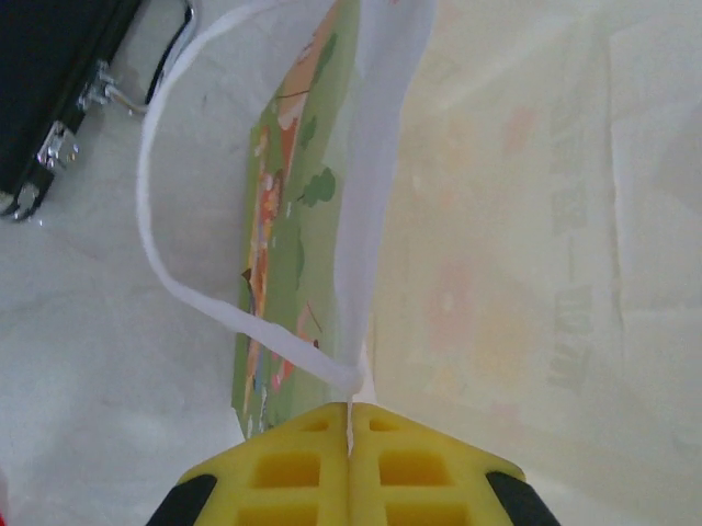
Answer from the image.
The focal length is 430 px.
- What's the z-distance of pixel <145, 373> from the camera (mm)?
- It's roughly 308mm from the lens.
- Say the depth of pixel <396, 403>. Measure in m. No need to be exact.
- 0.36m.
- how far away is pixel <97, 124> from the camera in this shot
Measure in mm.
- The camera is 304mm from pixel <97, 124>.
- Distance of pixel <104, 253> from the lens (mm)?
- Its depth is about 303mm.
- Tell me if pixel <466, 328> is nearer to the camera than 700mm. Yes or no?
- Yes
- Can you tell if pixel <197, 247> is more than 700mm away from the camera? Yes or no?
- No
